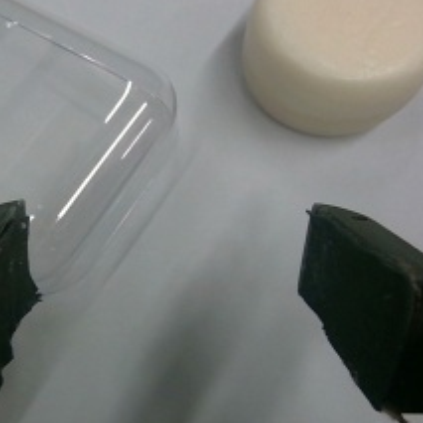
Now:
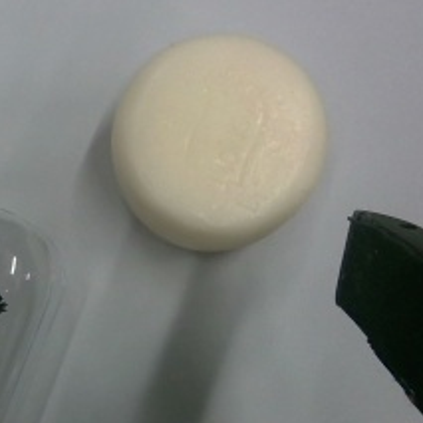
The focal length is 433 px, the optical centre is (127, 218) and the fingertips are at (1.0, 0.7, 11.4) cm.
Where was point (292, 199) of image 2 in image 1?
[413, 70]
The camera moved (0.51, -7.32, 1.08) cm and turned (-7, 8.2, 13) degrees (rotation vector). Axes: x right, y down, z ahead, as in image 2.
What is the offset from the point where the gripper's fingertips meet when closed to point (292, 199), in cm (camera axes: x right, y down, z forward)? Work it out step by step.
Same point in image 1: (413, 70)
Lens distortion: small
Corrected for the turn = (413, 70) rotated by (7, -8.2, -13) degrees = (300, -32)
Disparity in y = -32 - 199 = -231 px
Pixels from centre = -32 - 218 = -250 px
Depth = (focal length * move down - pixels from centre * move ahead) / disparity = (433 * (-7.32) - (-250) * 1.08) / (-231) = (-3169.56 - (-270)) / (-231) = -2899.56 / (-231) = 12.6 cm
Right of the camera = (x - centre x) * depth / focal length = (292 - 127) * 12.6 / 433 = 4.8 cm
Down from the camera = (y - centre y) * depth / focal length = (199 - 218) * 12.6 / 433 = -0.6 cm
From the fingertips = (right, down, depth) - fingertips = (4.8, -0.6, 12.6) - (1.0, 0.7, 11.4) = (3.8, -1.3, 1.2) cm
Between the fingers? no
